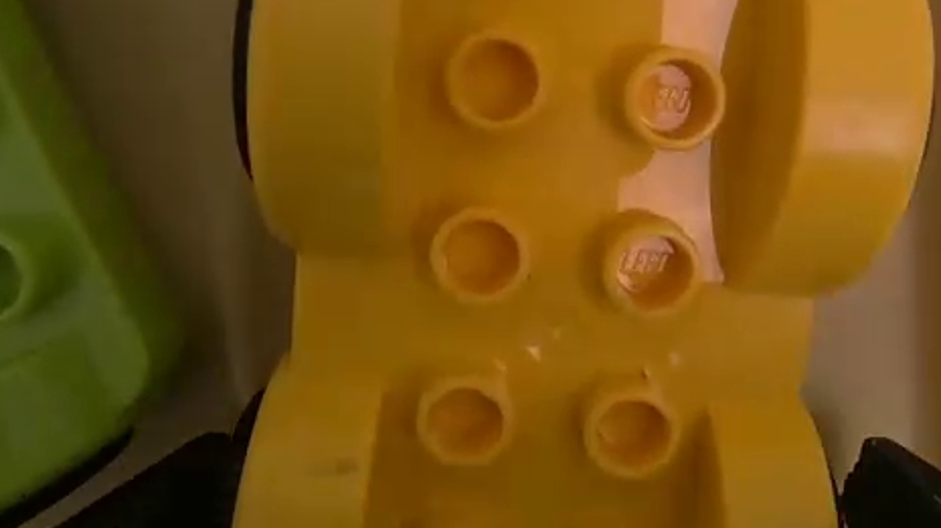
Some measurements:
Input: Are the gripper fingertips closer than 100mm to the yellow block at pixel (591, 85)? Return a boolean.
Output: True
